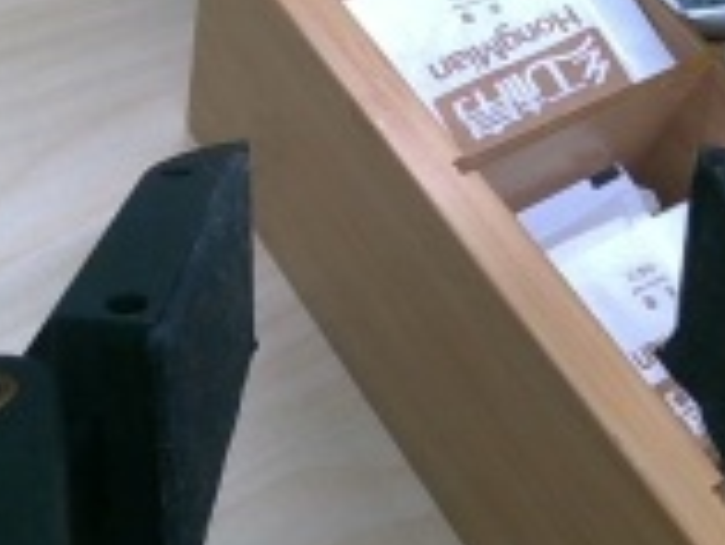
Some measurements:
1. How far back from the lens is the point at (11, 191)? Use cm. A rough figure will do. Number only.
25
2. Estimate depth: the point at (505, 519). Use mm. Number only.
201
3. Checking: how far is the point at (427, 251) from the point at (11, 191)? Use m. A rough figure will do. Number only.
0.12
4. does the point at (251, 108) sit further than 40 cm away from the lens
no
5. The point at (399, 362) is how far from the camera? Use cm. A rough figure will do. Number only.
21
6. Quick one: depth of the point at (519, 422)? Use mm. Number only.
182
